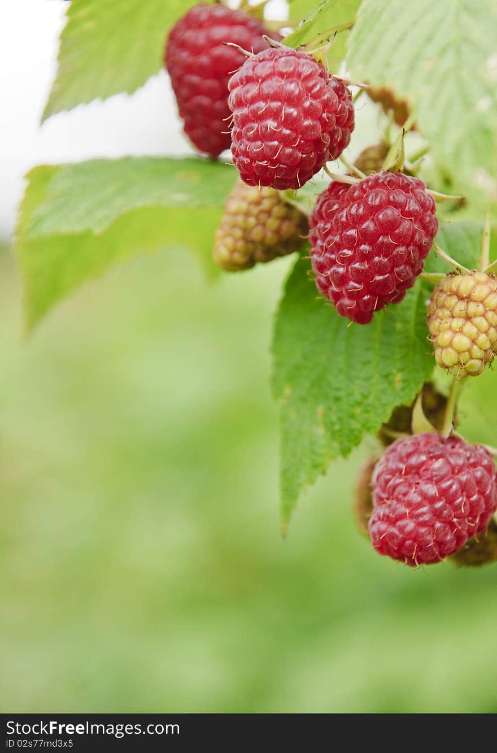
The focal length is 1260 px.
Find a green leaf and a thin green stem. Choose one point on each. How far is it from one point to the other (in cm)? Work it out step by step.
Green leaf: pixel (338, 377), depth ≈ 21.0 cm
Thin green stem: pixel (450, 408), depth ≈ 20.1 cm
Difference across the image ≈ 1.8 cm
Depth difference = 21.0 - 20.1 = 0.9 cm
Straight-line distance = sqrt(difference across the image^2 + depth difference^2) = sqrt(1.8^2 + 0.9^2) = 2.0 cm
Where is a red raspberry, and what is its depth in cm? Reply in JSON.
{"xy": [371, 242], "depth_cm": 18.1}
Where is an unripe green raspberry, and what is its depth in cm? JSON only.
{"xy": [257, 228], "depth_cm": 20.6}
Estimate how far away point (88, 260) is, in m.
0.279
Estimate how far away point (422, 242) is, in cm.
18.1
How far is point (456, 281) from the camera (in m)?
0.182
